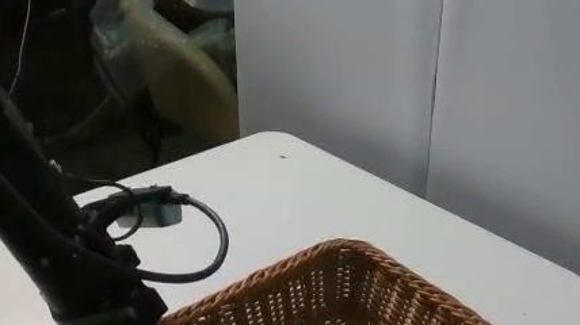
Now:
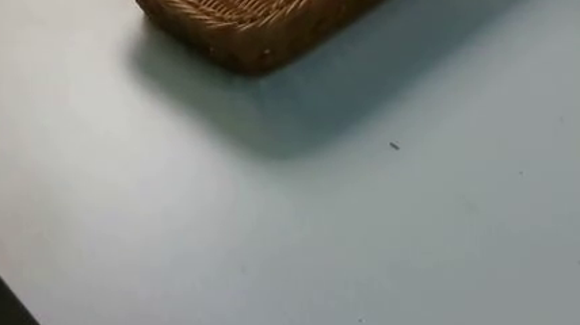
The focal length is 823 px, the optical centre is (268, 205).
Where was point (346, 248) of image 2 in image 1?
out of view
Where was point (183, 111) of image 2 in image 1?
out of view
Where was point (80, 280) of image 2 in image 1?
out of view
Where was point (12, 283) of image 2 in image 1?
out of view
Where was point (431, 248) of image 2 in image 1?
out of view
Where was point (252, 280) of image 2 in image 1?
out of view
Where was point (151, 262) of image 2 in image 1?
out of view
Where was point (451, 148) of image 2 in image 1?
out of view
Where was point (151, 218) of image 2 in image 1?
out of view
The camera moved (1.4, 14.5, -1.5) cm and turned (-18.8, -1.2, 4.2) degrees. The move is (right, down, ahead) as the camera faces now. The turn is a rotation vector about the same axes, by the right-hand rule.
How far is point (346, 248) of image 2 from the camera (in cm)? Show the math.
Match in image 1: out of view, so can't triangulate
Depth ~ 49.1 cm
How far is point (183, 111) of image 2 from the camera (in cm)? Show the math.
Match in image 1: out of view, so can't triangulate
Depth ~ 58.5 cm
